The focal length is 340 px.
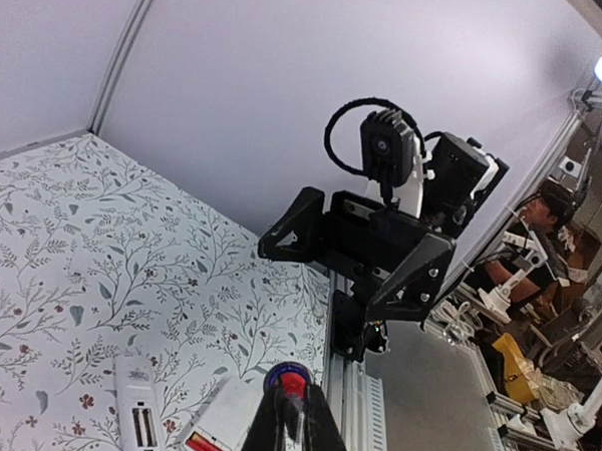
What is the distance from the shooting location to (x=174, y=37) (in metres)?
0.687

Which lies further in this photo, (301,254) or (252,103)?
(252,103)

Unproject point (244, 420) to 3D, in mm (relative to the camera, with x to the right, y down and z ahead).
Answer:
(-67, 234, 362)

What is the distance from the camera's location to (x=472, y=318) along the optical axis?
98.9 centimetres

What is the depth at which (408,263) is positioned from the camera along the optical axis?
0.709ft

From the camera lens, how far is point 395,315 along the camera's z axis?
223 mm

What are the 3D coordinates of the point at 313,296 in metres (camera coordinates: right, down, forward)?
(0.026, 0.148, 0.706)

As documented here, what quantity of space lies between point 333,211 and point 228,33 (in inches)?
23.36

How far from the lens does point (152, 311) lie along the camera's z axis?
0.439 metres

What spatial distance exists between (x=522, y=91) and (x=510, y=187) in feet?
0.776

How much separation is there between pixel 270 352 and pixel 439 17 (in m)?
0.748

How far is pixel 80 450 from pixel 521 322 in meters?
3.314

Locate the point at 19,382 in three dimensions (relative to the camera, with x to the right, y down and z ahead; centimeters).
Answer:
(-28.9, 16.3, 24.4)

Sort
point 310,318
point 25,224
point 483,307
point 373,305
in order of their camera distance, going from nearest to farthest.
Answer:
1. point 373,305
2. point 25,224
3. point 310,318
4. point 483,307

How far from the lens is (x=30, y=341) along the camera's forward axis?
0.287m

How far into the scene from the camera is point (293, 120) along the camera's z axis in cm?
73.8

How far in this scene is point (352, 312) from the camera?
0.667 m

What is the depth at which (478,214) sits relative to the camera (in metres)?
0.773

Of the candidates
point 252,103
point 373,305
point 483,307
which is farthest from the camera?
point 483,307

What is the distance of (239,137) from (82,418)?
0.647 meters

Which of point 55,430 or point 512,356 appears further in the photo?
point 512,356

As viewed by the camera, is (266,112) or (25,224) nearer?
(25,224)

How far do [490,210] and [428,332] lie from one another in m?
0.357
